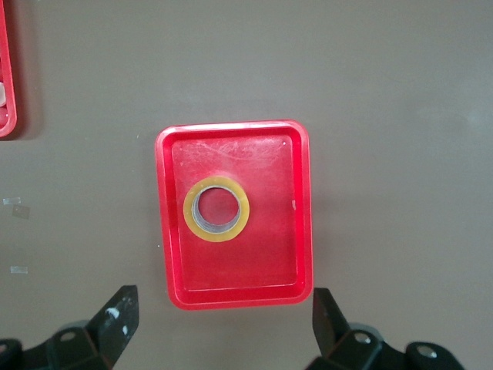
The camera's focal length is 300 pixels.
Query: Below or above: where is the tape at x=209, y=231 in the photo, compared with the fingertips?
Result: above
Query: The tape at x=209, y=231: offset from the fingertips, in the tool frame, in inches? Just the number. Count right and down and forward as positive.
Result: -2.0, 2.2, 13.2
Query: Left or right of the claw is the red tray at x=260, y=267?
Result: right
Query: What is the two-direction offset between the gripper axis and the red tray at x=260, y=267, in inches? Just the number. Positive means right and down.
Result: 1.5, 5.6
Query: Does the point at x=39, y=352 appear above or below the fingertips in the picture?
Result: below
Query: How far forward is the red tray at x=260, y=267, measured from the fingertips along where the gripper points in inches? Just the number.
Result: 15.3
